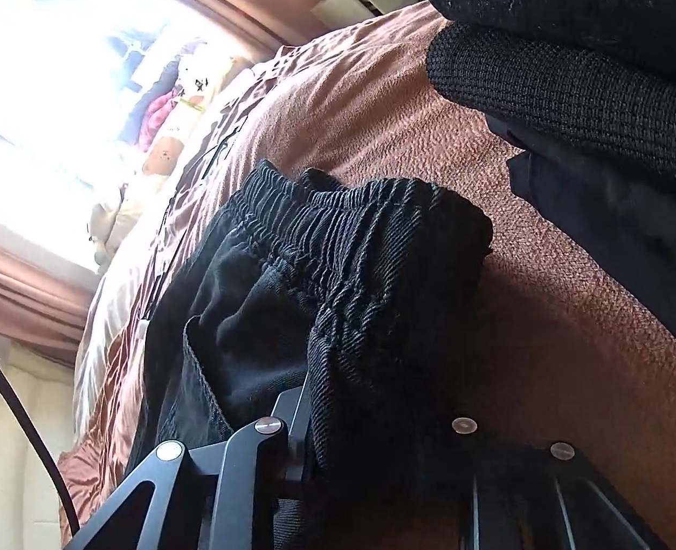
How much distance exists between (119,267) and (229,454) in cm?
102.7

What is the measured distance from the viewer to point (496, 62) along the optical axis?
7.6 cm

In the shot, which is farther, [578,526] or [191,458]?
[191,458]

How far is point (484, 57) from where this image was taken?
0.080 metres

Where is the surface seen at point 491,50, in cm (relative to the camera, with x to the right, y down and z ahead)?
(4.4, -6.7, 7.7)

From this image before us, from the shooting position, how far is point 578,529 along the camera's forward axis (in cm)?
3.8

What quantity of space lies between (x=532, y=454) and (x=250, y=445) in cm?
6.6

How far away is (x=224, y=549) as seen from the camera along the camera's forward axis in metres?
0.042

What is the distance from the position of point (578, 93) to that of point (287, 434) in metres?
0.110

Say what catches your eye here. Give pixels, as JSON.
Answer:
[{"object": "bright window", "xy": [46, 65]}, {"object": "black cable", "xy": [14, 401]}]

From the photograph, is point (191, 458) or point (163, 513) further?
point (191, 458)

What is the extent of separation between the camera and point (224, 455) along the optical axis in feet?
0.222

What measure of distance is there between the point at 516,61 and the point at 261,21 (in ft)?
5.358

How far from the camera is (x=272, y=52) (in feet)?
4.214

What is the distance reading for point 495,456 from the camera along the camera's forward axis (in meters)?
0.065

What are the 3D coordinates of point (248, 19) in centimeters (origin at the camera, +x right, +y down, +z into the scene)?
(-43.1, -114.8, 118.9)

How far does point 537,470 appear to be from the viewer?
5.7 centimetres
